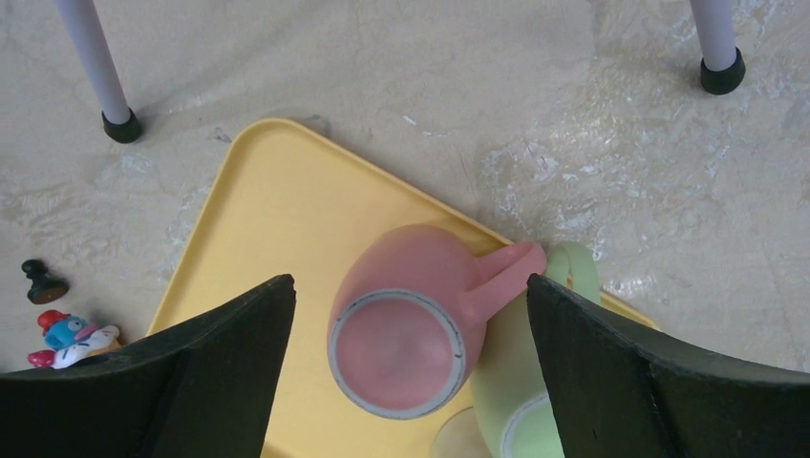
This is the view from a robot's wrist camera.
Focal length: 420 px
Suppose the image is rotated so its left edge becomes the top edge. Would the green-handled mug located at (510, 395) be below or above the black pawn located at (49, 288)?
below
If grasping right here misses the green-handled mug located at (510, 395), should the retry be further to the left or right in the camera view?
right
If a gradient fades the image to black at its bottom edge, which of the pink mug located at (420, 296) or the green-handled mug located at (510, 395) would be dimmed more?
the green-handled mug
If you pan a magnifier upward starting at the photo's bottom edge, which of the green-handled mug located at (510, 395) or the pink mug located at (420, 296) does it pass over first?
the green-handled mug
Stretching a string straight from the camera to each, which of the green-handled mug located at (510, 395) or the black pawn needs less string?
the green-handled mug
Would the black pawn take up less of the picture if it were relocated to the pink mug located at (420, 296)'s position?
no
